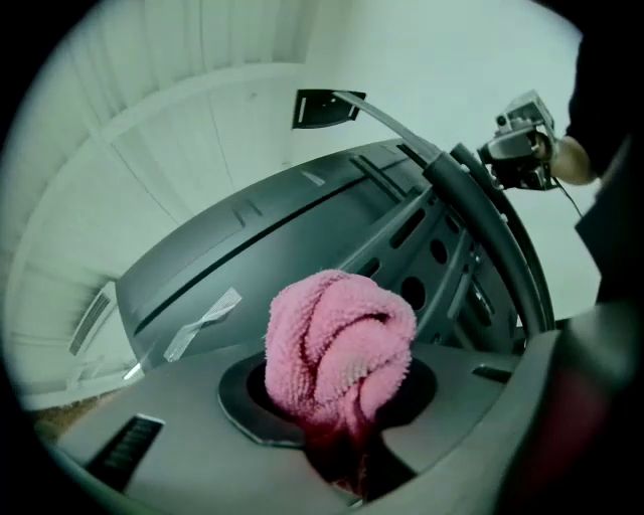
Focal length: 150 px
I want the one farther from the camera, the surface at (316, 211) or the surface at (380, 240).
the surface at (316, 211)
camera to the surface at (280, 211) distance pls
roughly 22.7 cm
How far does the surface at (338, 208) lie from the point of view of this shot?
roughly 24.1 cm
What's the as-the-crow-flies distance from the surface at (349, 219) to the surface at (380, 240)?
roughly 11.6 cm
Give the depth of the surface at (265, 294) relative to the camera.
roughly 17.8 cm
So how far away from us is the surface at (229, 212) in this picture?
roughly 22.7 cm
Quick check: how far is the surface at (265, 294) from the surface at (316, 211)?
roughly 14.4 cm
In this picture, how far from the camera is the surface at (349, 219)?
roughly 23.5 cm
